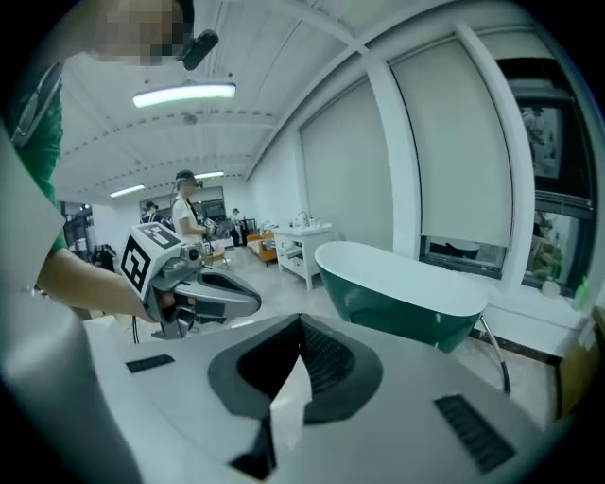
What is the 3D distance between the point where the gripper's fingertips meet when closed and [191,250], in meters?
0.179

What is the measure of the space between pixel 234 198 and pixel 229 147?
6.641 feet

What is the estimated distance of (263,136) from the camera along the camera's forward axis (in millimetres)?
2713

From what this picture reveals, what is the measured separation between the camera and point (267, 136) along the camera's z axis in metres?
2.609

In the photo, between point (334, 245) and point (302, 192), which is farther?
point (302, 192)

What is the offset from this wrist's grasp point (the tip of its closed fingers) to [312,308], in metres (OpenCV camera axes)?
(0.110, 0.622, 1.357)

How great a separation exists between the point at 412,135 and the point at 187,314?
5.625 ft

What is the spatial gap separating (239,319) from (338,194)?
1.963 m

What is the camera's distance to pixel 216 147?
2.735 metres

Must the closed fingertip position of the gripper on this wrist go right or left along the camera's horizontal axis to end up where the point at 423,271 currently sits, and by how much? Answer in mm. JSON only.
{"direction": "right", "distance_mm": 904}

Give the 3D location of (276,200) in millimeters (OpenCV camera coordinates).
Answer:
(-608, -1038, 3195)

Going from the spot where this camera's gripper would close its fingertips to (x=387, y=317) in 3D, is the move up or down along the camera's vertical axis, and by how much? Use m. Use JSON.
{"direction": "down", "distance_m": 0.349}

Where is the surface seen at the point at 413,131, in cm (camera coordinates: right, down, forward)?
(98.3, -101.3, 87.9)

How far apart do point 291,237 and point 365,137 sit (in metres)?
1.513

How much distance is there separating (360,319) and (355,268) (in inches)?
21.18

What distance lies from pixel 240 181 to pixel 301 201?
354.9cm

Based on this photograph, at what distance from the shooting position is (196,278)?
0.551 feet

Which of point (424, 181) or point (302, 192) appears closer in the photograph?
point (424, 181)

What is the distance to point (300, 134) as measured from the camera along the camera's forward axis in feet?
7.160

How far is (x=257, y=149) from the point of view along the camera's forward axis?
3.278 m

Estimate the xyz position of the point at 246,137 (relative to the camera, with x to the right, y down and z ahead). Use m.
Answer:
(-1.253, -2.402, 2.612)

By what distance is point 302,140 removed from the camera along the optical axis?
2213 mm

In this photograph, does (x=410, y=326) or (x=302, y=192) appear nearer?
(x=410, y=326)

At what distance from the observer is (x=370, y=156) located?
4.389 feet

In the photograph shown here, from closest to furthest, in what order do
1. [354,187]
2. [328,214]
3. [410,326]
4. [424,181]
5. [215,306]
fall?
[215,306], [410,326], [424,181], [354,187], [328,214]

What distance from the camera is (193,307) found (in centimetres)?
14.3

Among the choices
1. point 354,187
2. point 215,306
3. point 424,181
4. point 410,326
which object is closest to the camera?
point 215,306
